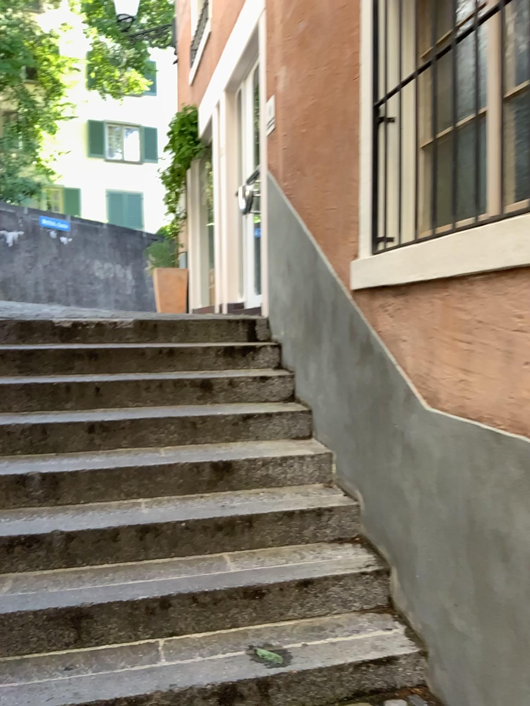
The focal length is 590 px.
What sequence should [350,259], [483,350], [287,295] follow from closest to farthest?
[483,350]
[350,259]
[287,295]

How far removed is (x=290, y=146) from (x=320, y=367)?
1.38 m

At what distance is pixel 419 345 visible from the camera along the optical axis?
2092 mm

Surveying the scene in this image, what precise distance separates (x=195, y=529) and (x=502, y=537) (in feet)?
4.28

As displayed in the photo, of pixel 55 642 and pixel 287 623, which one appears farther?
pixel 287 623

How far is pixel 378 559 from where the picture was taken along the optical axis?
7.86 feet

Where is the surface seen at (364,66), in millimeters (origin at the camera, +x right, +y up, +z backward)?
(406, 1178, -2453)

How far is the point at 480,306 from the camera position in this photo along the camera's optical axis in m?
1.75

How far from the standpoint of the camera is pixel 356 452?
8.72 ft

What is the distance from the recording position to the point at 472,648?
1.78 m

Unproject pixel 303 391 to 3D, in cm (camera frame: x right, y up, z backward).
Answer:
(21, -23, -334)

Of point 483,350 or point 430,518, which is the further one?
point 430,518

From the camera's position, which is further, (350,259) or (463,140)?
(350,259)

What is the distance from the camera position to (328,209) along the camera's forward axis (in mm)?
2912

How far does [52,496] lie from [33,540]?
25cm

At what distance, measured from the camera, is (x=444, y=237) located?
190 cm

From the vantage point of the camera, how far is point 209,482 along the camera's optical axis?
273 cm

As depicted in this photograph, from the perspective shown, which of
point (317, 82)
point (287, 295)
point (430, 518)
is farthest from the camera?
point (287, 295)

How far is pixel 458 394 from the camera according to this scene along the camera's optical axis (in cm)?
187

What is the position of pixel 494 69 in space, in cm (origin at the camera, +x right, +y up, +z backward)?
(70, 87, -183)

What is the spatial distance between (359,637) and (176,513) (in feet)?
2.83

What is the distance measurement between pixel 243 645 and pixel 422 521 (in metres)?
0.76

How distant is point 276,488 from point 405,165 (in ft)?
4.96
